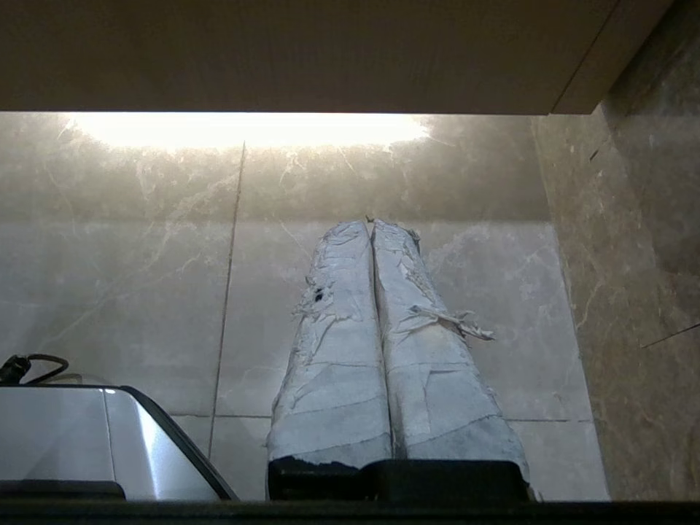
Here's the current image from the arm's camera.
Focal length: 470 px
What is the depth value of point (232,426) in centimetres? 66.3 cm
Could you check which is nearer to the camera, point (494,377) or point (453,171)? point (494,377)
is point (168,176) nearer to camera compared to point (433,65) no
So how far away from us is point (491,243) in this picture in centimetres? 79.2 cm
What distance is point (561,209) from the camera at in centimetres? 78.6 cm
